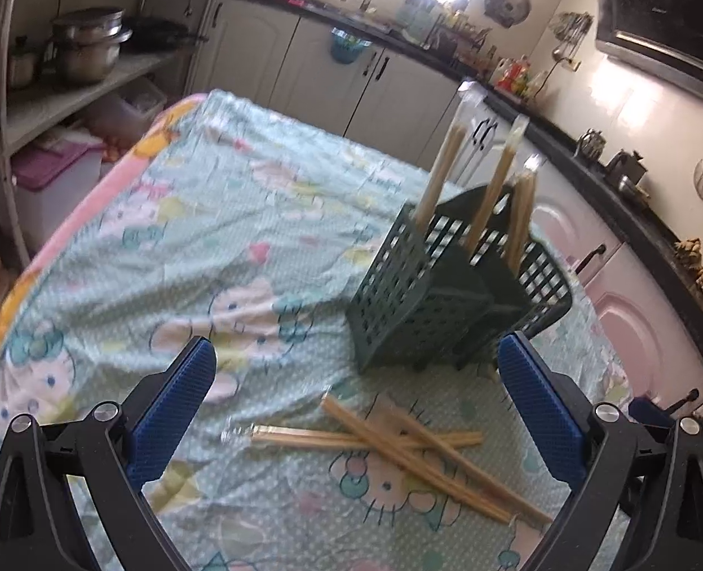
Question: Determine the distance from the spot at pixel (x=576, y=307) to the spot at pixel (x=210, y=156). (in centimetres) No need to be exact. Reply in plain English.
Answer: The spot at pixel (x=210, y=156) lies at a distance from the spot at pixel (x=576, y=307) of about 62 centimetres.

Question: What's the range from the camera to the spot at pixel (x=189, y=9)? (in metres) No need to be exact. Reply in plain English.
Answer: Along the camera's viewing axis, the spot at pixel (x=189, y=9) is 1.03 metres out.

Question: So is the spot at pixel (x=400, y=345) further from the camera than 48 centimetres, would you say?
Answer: no

